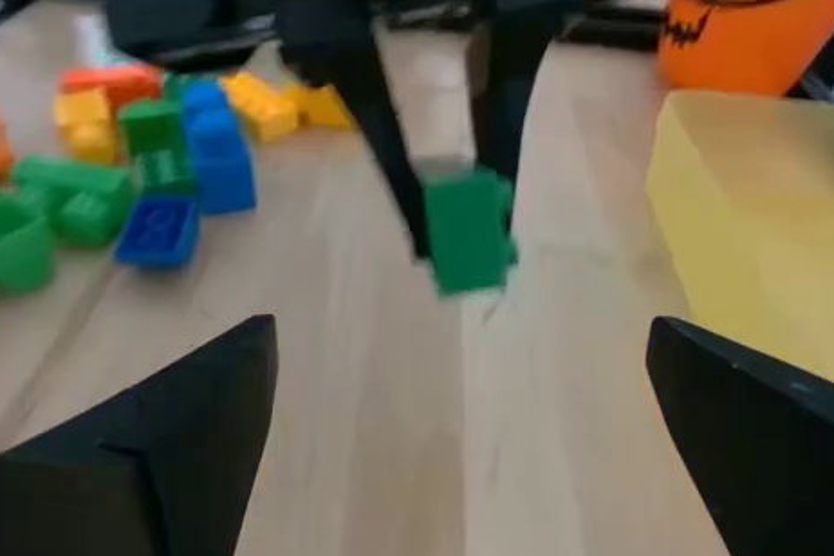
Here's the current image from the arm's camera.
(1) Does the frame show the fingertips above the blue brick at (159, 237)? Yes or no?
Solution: no
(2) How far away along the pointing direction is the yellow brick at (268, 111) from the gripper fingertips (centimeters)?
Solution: 31.1 centimeters
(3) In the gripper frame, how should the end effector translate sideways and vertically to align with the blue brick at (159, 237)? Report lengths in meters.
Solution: left: 0.143 meters and down: 0.049 meters
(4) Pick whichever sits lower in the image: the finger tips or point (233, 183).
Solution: the finger tips
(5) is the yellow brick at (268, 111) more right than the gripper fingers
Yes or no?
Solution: no
